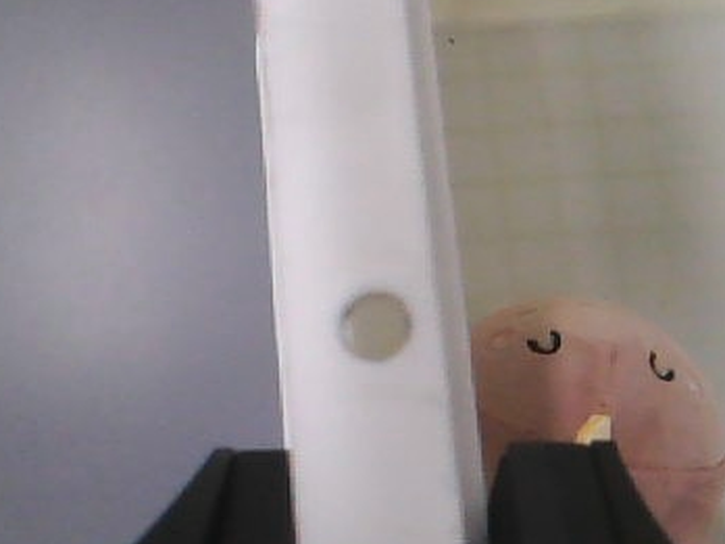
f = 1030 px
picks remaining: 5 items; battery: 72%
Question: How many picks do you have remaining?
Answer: 5 items

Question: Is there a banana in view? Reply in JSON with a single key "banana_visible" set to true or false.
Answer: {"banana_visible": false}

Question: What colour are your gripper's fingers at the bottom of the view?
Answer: Black

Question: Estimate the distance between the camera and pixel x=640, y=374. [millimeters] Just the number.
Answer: 262

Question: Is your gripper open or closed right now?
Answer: Your gripper is open, with its two fingers apart.

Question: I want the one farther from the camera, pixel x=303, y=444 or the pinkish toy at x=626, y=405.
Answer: pinkish toy at x=626, y=405

